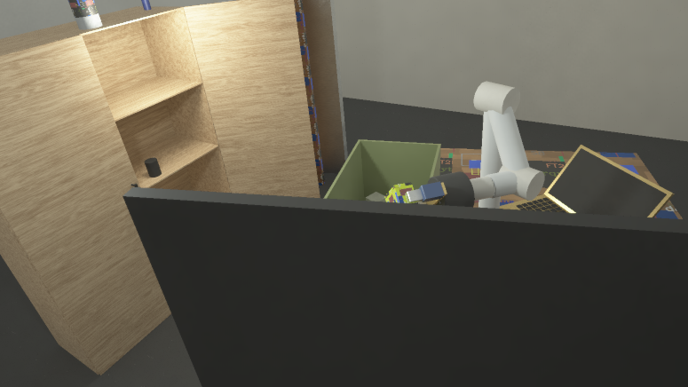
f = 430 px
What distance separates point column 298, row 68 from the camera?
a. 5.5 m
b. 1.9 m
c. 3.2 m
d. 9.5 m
b.
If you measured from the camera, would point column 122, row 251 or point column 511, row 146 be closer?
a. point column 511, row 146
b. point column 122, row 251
a.
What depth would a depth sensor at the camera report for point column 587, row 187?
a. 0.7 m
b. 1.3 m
b.
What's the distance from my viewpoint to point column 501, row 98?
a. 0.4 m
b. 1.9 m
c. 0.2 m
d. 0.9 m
d.
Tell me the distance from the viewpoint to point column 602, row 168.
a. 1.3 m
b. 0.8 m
a.
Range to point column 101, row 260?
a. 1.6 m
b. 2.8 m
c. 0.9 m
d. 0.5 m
a.
